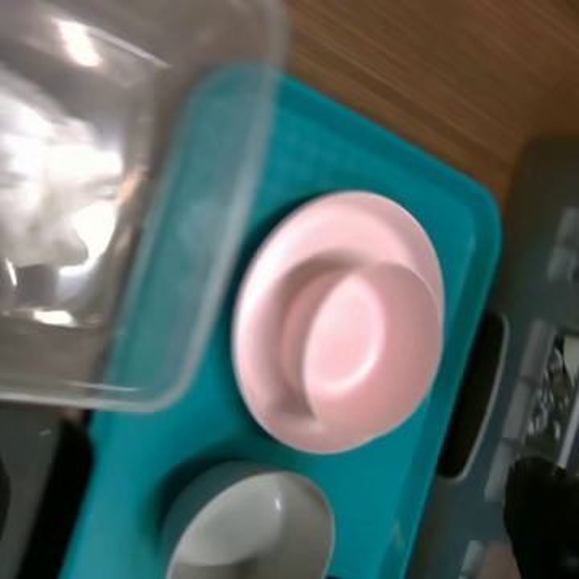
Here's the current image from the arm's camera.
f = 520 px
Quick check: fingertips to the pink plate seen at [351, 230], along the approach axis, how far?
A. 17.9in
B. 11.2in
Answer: B
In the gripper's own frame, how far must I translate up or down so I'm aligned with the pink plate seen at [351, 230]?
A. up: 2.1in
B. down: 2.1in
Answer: B
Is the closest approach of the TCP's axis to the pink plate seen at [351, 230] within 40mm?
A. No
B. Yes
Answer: A
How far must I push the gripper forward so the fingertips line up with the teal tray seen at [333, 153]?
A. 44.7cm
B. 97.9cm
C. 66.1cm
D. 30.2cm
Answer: D
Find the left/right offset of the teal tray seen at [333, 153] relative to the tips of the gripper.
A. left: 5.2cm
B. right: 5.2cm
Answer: B
